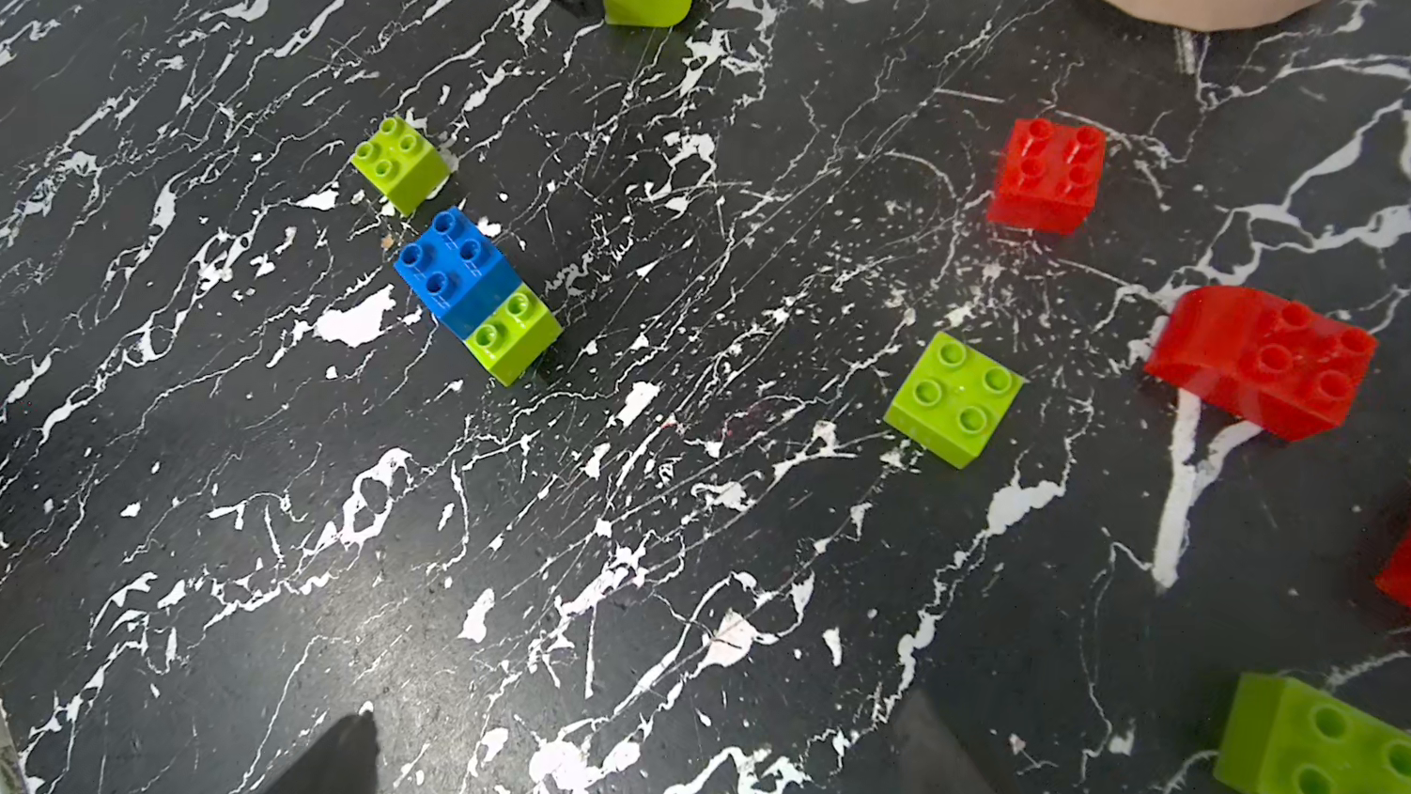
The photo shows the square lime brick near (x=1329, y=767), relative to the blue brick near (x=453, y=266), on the right.
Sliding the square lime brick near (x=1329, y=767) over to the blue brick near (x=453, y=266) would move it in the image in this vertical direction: up.
